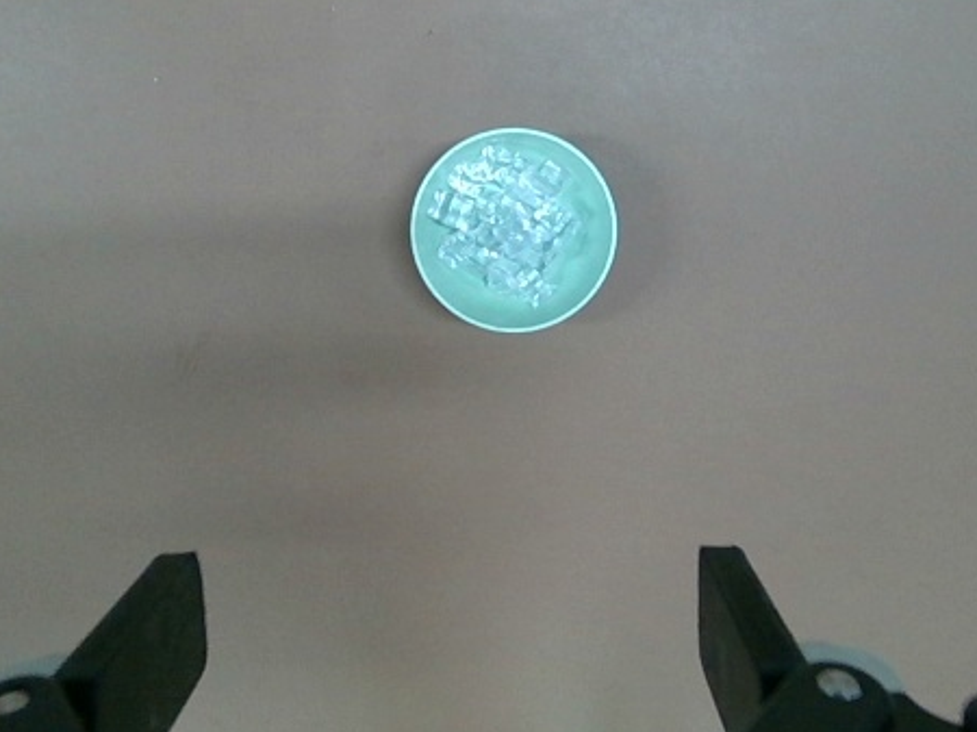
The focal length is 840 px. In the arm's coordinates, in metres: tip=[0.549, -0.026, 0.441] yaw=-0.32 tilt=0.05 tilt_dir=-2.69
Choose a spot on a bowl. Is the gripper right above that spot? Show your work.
Bowl: pixel (513, 233)
Going straight down, the gripper lands at: (507, 251)
Offset right in the picture: about 0.004 m
Offset up in the picture: about 0.013 m
Picture right, in the arm's axes = (cos(yaw), sin(yaw)) = (cos(-0.32), sin(-0.32)) = (0.949, -0.315)
Picture up, in the arm's axes = (-sin(yaw), cos(yaw)) = (0.315, 0.949)
Move = offset right * picture right + offset up * picture up = 0.004 * (0.949, -0.315) + 0.013 * (0.315, 0.949) = (0.008, 0.011) m
Target = tip + move = (0.549, -0.026) + (0.008, 0.011) = (0.557, -0.015) m
Length of the move = sqrt(0.008^2 + 0.011^2) = 0.014 m
Lined up (within 0.02 m)? 0.014 < 0.02, so yes
